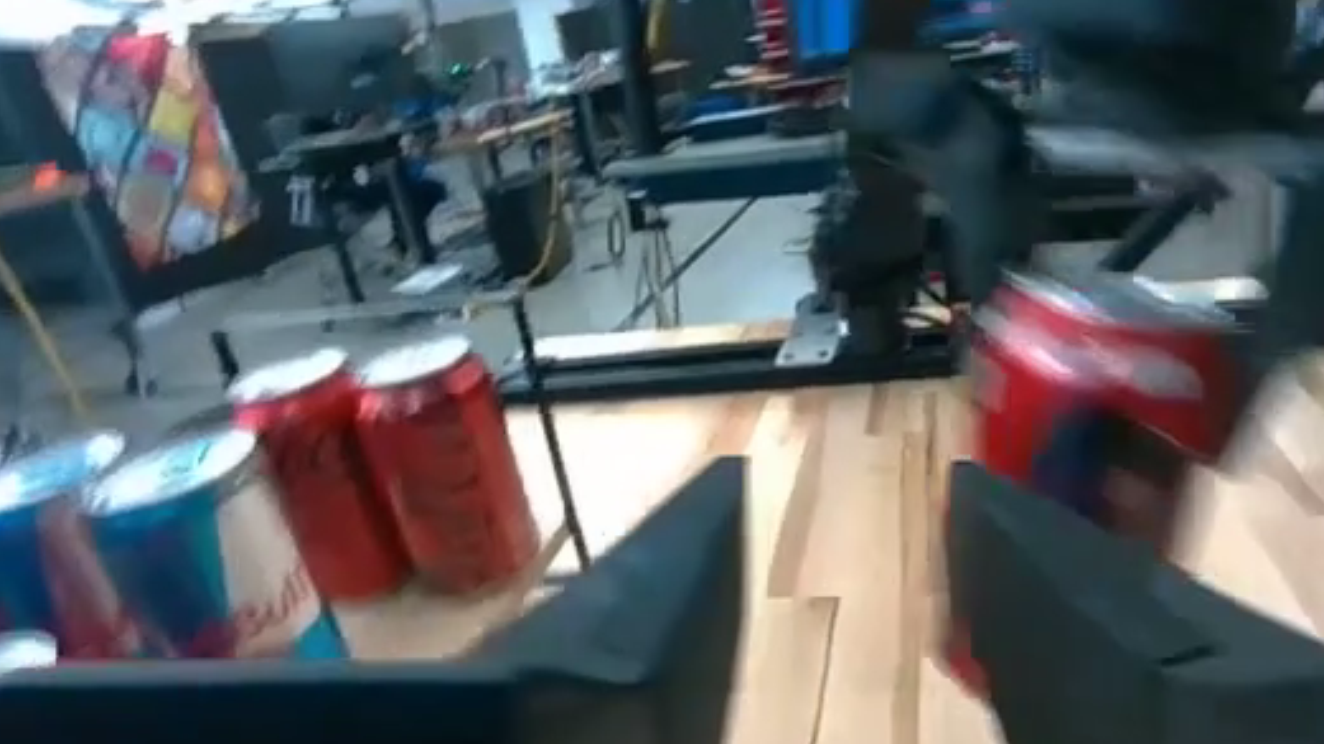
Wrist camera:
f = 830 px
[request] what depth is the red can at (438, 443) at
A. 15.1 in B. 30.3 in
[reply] A.
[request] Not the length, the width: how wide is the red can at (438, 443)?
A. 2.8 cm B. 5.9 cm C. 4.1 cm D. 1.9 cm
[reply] B.
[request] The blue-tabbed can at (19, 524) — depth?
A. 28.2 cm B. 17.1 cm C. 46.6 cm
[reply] A.
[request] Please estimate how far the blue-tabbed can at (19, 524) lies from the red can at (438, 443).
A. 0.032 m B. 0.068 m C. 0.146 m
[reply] C.
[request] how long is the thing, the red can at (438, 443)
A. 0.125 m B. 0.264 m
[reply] A.
